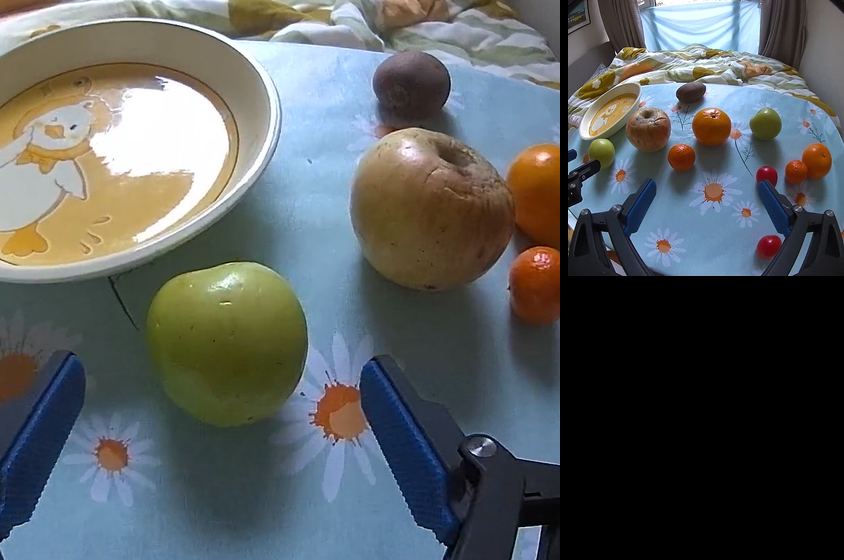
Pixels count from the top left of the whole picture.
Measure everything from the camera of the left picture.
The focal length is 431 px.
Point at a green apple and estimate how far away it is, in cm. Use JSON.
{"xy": [226, 343], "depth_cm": 12.3}
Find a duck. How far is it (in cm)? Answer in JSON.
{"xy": [95, 146], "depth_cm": 22.6}
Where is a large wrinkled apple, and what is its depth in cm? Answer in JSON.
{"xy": [432, 209], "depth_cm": 14.2}
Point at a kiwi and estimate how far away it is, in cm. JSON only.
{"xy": [410, 80], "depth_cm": 23.6}
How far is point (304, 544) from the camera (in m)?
0.125
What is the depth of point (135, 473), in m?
0.140
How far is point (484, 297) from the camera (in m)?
0.183
